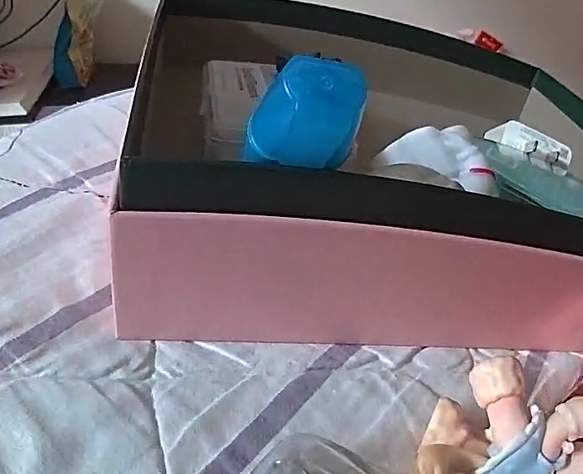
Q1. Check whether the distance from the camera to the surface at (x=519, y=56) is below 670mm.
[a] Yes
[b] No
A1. [b]

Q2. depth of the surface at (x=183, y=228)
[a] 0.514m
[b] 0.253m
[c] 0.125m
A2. [c]

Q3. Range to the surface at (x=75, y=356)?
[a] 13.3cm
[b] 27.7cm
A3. [a]

